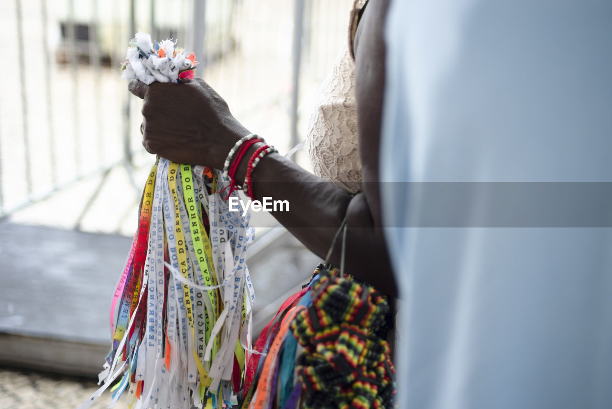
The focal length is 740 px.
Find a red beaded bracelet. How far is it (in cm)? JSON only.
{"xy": [253, 166], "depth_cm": 77.4}
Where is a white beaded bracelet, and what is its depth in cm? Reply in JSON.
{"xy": [236, 149], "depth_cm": 78.5}
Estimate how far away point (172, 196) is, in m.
0.867
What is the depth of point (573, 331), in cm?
57.7
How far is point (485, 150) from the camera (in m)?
0.560
